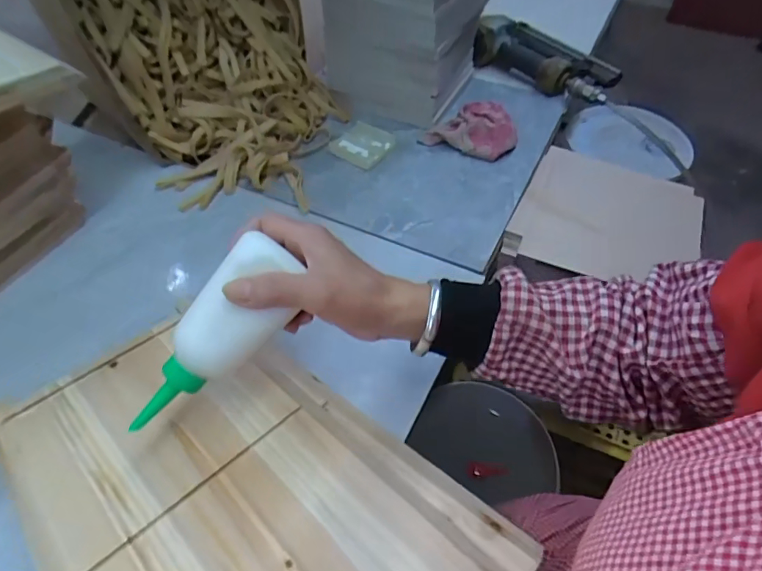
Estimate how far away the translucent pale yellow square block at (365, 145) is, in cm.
68.0
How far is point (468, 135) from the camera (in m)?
0.66
